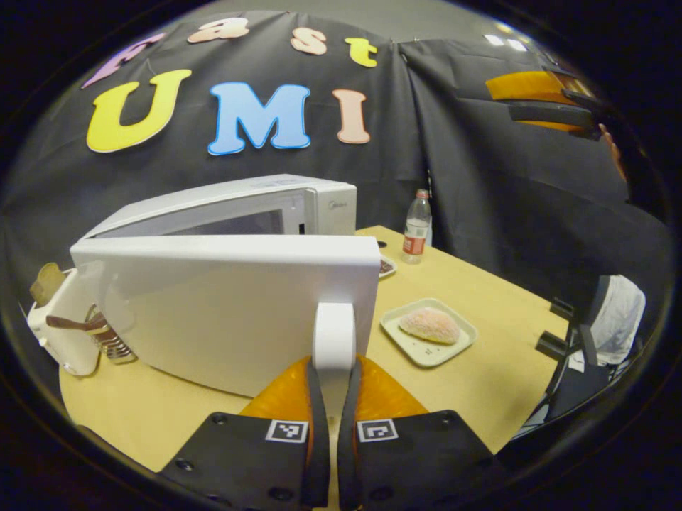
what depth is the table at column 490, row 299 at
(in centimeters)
Roughly 48.1 cm.
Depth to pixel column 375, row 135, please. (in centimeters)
Roughly 85.4 cm.
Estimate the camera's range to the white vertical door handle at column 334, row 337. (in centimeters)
Roughly 11.7 cm.
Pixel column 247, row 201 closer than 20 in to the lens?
Yes.
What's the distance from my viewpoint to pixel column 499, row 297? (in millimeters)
Roughly 482 mm.
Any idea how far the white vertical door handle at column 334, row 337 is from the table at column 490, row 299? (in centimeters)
Roughly 53.7 cm.
